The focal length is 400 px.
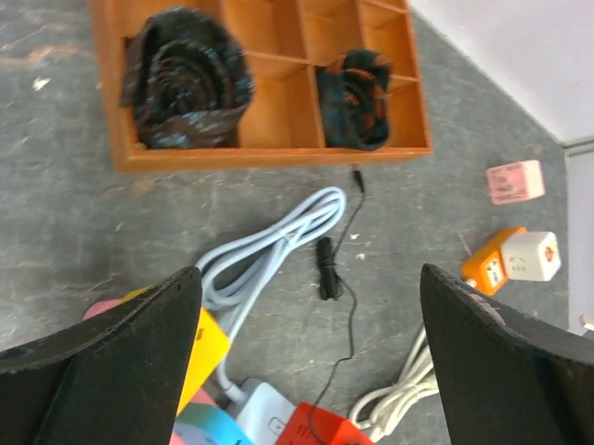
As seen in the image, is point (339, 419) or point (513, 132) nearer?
point (339, 419)

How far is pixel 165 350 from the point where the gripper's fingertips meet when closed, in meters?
0.057

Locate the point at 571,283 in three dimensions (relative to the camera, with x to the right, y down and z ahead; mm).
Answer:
(571, 127, 804)

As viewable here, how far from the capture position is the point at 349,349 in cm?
42.9

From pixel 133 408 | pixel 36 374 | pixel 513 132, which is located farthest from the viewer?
pixel 513 132

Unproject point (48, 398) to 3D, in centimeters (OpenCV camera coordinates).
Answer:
(-4.0, 2.8, 6.5)

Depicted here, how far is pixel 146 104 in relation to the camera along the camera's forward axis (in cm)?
26.9

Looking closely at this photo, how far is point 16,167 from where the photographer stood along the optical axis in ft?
0.906

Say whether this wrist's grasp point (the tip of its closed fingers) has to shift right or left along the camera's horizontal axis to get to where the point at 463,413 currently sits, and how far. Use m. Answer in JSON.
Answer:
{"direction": "right", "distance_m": 0.040}

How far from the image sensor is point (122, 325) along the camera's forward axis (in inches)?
3.62

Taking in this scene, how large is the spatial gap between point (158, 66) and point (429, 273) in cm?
24.3

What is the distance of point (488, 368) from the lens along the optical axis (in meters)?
0.089

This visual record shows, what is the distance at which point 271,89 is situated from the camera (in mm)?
402

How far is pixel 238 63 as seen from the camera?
30.6 cm

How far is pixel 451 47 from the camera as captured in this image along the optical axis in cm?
61.7

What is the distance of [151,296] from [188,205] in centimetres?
23.8

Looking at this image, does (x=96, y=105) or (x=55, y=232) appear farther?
(x=96, y=105)

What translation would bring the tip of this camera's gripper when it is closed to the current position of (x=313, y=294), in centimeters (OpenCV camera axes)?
(1.2, 5.4, 26.0)

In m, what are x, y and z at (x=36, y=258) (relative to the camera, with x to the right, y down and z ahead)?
(-0.176, 0.024, 0.277)

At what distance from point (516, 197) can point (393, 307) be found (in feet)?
0.971

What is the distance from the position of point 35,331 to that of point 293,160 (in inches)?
9.46

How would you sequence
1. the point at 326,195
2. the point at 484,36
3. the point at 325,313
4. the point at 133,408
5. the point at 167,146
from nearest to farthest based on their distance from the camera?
the point at 133,408, the point at 167,146, the point at 326,195, the point at 325,313, the point at 484,36

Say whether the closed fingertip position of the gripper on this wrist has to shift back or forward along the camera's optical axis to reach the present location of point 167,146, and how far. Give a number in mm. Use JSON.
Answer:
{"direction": "forward", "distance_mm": 136}

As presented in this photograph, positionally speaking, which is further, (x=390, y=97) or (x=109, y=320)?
(x=390, y=97)

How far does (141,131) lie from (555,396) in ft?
0.877

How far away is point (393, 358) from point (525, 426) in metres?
0.418

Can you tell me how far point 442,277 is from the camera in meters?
0.124
